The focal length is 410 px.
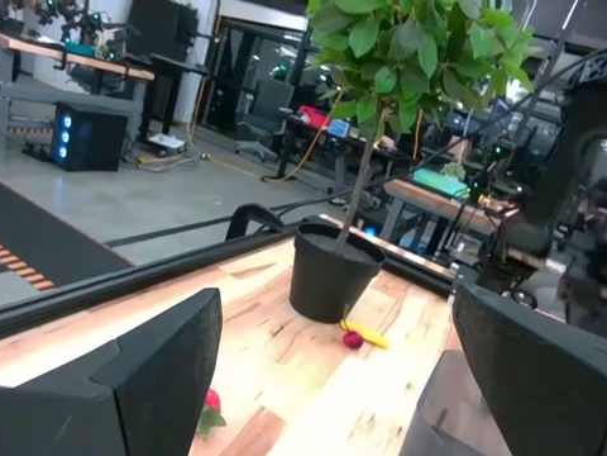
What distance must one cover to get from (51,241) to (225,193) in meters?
2.088

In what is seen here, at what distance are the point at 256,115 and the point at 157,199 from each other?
8.236ft

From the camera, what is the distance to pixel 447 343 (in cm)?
59.9

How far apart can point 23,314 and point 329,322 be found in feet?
1.111

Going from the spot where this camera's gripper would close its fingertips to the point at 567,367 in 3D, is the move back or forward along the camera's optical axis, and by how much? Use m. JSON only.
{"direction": "back", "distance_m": 0.042}

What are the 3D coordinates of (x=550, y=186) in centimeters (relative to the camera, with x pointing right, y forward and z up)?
(37.4, 62.1, 6.2)

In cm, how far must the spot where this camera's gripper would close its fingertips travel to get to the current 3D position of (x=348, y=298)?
42.1

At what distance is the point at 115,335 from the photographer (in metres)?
0.391

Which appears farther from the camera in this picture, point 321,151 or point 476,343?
point 321,151

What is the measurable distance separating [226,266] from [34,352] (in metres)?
0.295

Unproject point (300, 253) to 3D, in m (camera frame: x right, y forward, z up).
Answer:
(-0.004, 0.523, -0.033)

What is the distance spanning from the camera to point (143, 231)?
2748 mm

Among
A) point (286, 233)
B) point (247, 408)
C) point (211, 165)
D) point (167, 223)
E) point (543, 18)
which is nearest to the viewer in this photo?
point (247, 408)

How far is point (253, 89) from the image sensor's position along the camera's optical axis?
542.0cm

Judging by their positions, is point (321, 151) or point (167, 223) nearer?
point (167, 223)

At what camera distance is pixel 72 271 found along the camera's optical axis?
2.049m

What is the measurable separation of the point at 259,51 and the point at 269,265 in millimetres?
5186

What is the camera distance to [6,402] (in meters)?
0.039

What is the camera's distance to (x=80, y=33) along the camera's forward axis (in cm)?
342.5

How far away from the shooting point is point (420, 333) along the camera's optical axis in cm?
60.3

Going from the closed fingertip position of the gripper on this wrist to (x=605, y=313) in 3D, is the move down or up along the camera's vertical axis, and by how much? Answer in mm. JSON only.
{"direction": "down", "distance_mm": 51}

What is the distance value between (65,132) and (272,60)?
2.826m

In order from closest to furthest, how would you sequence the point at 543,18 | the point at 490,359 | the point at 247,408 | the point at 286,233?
the point at 490,359 < the point at 247,408 < the point at 286,233 < the point at 543,18

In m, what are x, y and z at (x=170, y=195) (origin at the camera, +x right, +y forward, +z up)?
(-1.172, 3.582, 0.282)

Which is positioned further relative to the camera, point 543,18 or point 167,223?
point 543,18

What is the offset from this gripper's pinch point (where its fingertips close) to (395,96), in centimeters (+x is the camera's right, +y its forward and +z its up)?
(8.0, 29.1, 14.8)

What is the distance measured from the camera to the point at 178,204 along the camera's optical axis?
3.445 meters
